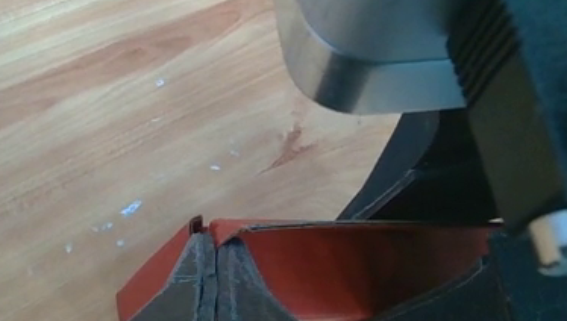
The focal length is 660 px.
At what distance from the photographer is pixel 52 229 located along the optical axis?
0.218 meters

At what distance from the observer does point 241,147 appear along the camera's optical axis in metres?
0.262

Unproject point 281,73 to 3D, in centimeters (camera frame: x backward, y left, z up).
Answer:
(-28.4, 0.2, 3.7)

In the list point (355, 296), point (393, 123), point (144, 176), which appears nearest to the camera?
point (355, 296)

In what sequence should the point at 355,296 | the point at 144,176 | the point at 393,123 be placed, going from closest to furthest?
the point at 355,296 → the point at 144,176 → the point at 393,123

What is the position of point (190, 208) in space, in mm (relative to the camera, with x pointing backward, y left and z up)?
(-243, 35, -18)

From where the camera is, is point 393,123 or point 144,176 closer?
point 144,176

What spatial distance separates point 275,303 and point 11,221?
14.1 cm

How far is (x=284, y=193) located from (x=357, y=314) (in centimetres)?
10.4

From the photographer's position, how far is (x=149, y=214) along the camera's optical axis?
0.235m

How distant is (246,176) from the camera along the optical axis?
25.9 centimetres

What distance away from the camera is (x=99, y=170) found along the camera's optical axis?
23.3 centimetres

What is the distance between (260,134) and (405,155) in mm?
112

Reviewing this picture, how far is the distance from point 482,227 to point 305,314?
5.4 cm

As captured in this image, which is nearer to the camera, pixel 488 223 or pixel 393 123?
pixel 488 223

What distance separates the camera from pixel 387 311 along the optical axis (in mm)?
160

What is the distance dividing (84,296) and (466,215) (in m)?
0.125

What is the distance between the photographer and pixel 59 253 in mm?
216

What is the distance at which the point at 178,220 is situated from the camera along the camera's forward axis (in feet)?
0.786

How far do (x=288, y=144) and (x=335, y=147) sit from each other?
22 millimetres

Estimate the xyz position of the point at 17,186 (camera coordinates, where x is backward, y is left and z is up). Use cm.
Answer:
(-21.7, 9.2, -0.9)

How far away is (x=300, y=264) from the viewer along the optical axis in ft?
0.518
